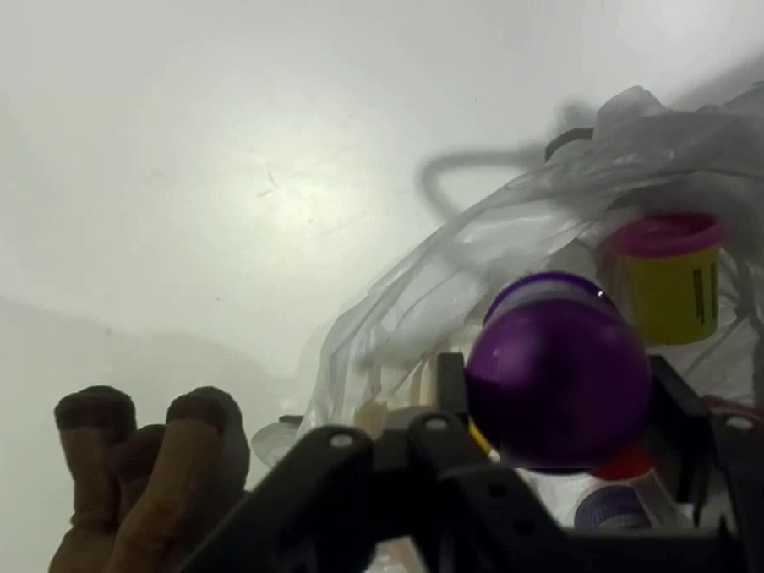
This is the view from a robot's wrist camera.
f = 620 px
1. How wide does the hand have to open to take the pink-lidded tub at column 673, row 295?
4.2 centimeters
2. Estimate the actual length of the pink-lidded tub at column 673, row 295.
6.5 centimeters
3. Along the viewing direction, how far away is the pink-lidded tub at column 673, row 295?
29.5 centimeters
